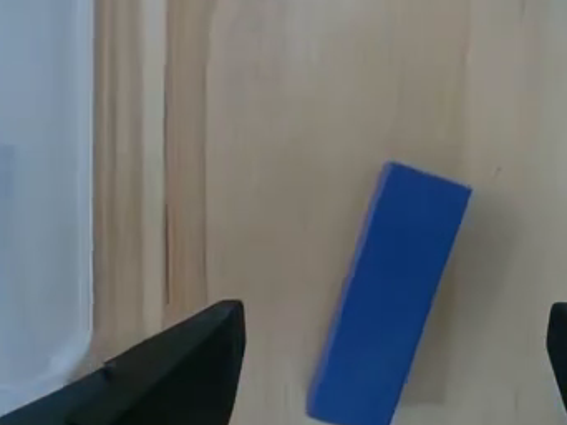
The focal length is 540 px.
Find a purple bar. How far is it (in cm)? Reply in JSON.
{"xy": [390, 297], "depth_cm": 15.4}
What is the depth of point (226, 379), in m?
0.094
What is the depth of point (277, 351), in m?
0.167
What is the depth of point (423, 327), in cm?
15.5
